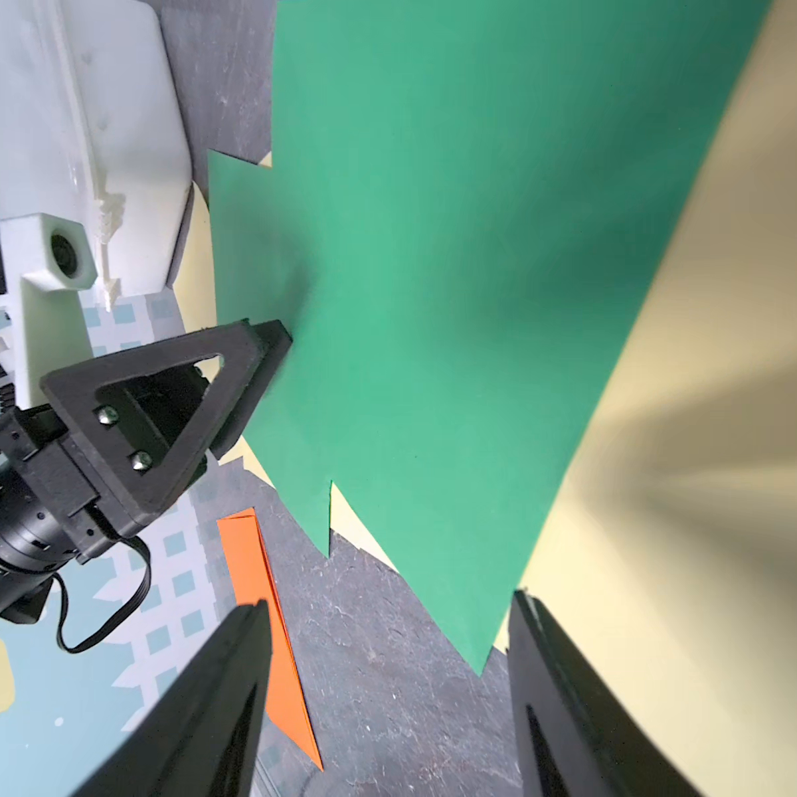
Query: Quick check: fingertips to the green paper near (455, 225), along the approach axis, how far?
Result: About 7.7 cm.
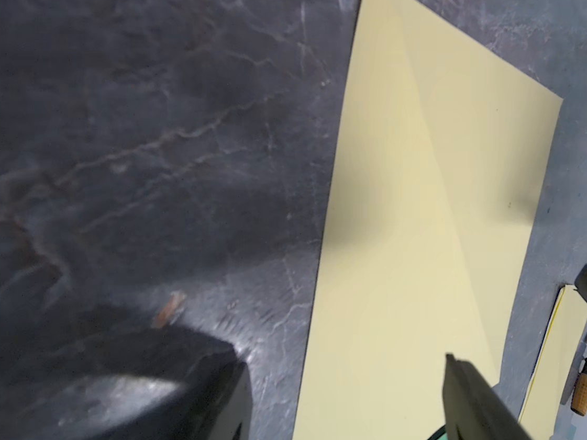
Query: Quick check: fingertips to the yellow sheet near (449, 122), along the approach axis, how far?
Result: About 7.3 cm.
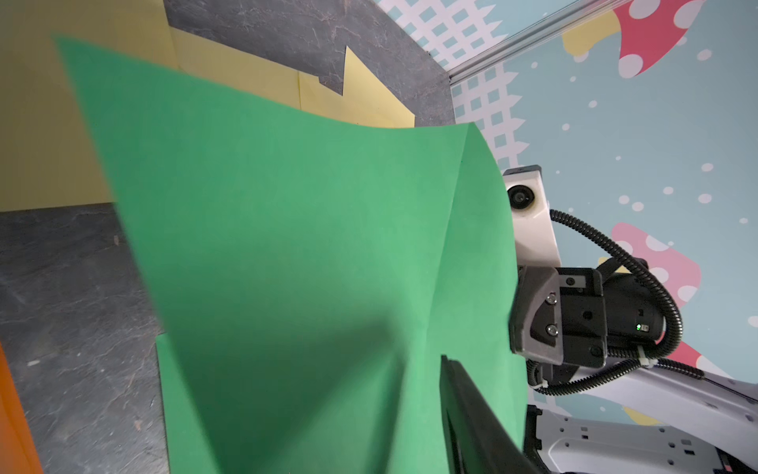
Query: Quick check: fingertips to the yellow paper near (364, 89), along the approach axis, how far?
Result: About 39.9 cm.
